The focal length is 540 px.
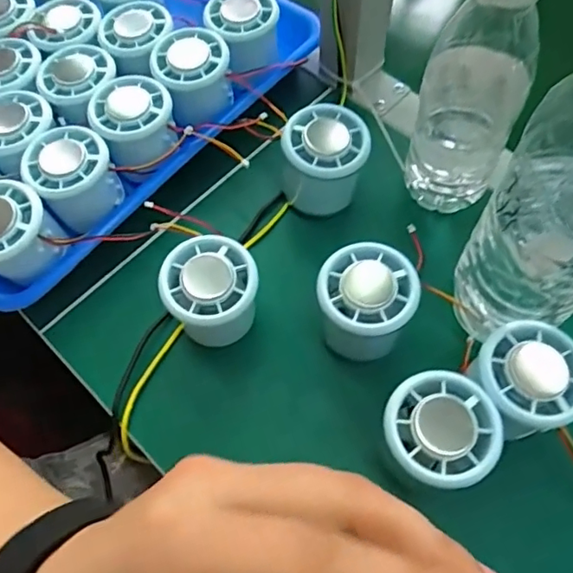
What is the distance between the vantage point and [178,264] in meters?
0.318

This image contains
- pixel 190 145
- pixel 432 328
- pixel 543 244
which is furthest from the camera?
pixel 190 145

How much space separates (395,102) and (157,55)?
187mm

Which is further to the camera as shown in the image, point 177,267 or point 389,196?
point 389,196

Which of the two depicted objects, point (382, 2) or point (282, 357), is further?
point (382, 2)

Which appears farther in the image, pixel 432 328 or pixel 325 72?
pixel 325 72

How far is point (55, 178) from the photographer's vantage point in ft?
1.139

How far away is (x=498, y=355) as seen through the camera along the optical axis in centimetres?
28.6

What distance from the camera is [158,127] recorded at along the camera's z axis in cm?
36.7

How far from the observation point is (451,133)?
0.366 meters

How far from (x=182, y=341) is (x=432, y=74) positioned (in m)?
0.230

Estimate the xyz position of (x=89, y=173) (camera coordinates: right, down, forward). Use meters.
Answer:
(-0.127, -0.073, 0.350)

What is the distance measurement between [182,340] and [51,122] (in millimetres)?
179

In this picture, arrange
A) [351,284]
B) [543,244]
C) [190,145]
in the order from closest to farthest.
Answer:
[543,244], [351,284], [190,145]

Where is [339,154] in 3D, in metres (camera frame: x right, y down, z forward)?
(0.034, -0.084, 0.343)

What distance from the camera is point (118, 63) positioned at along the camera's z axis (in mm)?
395

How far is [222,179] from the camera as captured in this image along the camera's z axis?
41.0 centimetres

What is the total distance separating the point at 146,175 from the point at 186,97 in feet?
0.203

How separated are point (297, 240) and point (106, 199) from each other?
136 mm

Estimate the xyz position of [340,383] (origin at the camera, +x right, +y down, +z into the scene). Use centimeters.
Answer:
(3.4, 6.1, 34.0)

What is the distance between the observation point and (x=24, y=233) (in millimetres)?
331

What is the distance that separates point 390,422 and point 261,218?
7.18 inches

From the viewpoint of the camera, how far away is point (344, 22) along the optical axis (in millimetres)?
387
